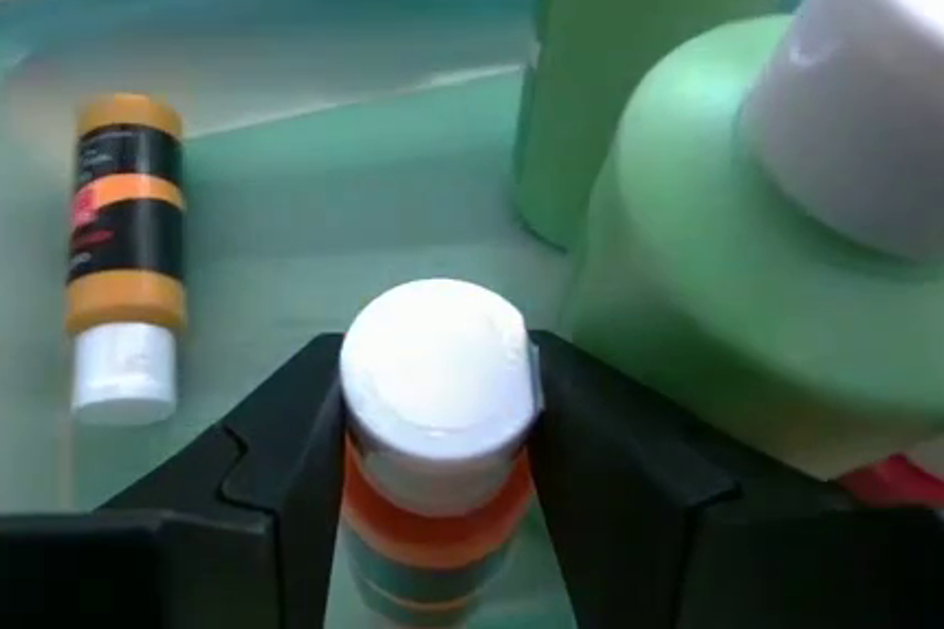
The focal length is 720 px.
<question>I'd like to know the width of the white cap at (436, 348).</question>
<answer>2.4 centimetres</answer>
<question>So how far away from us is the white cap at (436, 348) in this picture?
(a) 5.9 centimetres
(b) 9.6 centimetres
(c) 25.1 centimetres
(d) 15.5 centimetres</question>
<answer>(b) 9.6 centimetres</answer>
